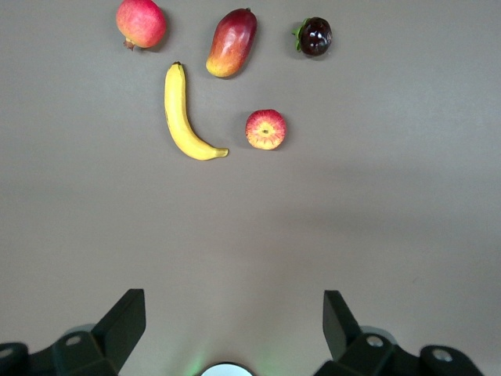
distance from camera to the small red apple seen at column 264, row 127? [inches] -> That's 21.0 in.
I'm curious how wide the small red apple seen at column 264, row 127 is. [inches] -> Probably around 2.8 in.
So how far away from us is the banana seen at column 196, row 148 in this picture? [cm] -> 57.5 cm or so.
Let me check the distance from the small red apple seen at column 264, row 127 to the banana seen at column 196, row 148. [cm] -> The distance is about 13.9 cm.
